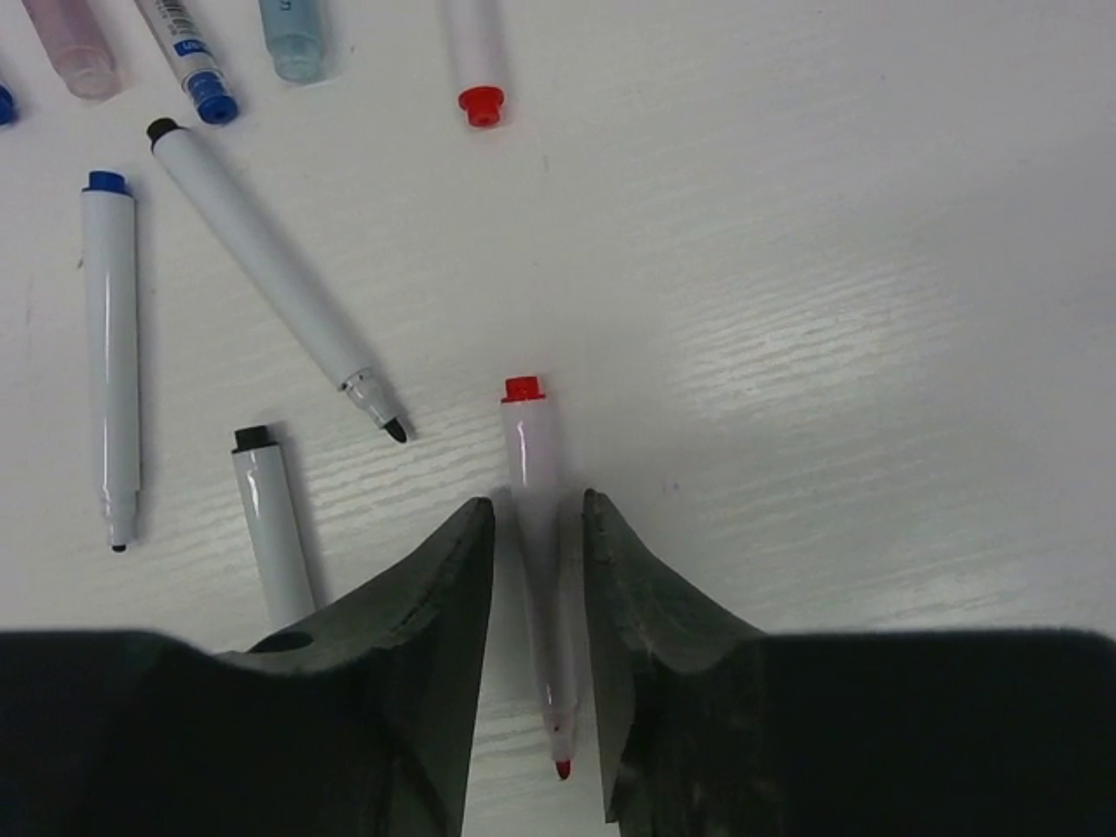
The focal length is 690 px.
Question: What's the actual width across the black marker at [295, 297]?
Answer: 0.4 in

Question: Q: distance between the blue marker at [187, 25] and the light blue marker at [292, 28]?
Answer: 1.0 in

